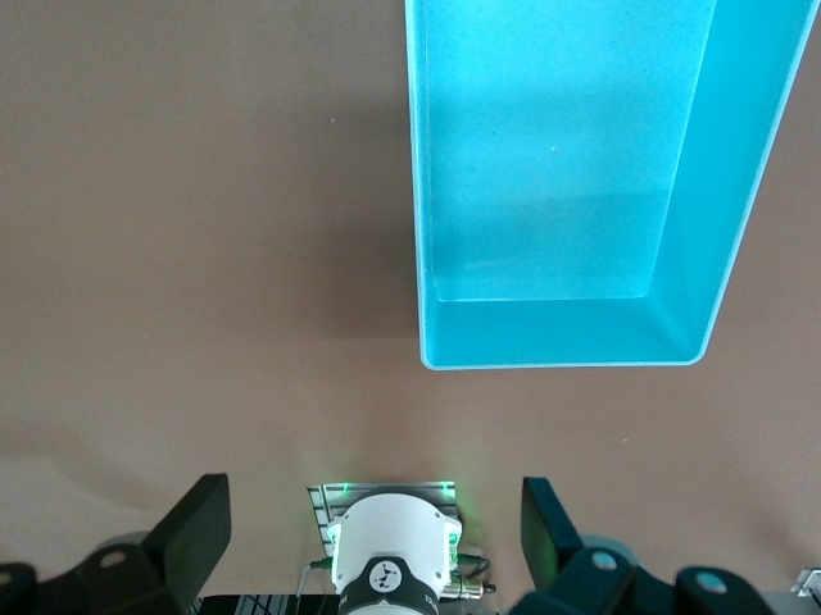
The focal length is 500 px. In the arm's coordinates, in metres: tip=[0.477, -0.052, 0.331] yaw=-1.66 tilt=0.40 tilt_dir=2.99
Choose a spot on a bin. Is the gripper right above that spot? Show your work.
Bin: pixel (565, 347)
Where the gripper would land: (407, 196)
Gap right in the picture ≈ 0.141 m
Gap up in the picture ≈ -0.114 m
Picture right, in the arm's axes = (cos(yaw), sin(yaw)) = (cos(-1.66), sin(-1.66)) = (-0.089, -0.996)
Picture up, in the arm's axes = (-sin(yaw), cos(yaw)) = (0.996, -0.089)
Move = gap right * picture right + gap up * picture up = 0.141 * (-0.089, -0.996) + (-0.114) * (0.996, -0.089) = (-0.126, -0.130) m
Target = tip + move = (0.477, -0.052) + (-0.126, -0.130) = (0.351, -0.182) m
Distance to move = sqrt((-0.126)^2 + (-0.130)^2) = 0.181 m
Lined up (within 0.02 m)? 0.181 >= 0.02, so no
